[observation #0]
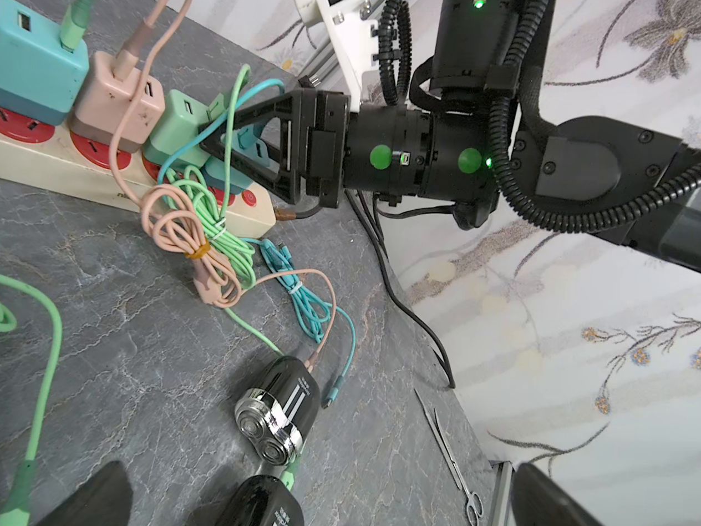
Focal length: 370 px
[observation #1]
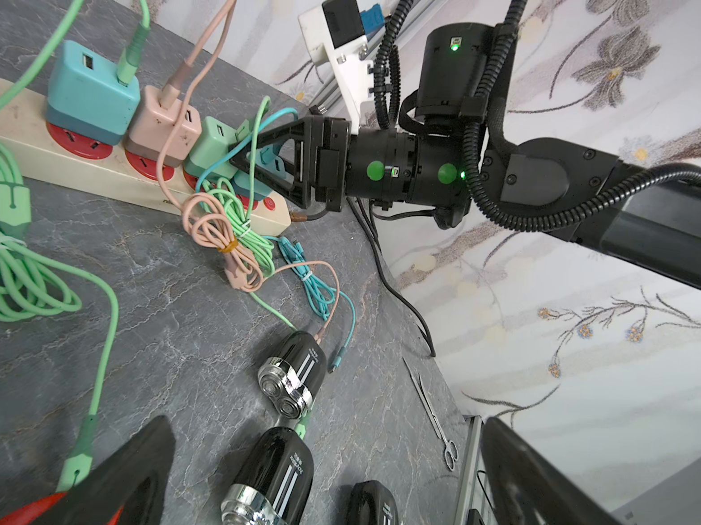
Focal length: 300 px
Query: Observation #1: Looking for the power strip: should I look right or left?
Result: left
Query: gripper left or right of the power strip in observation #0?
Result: right
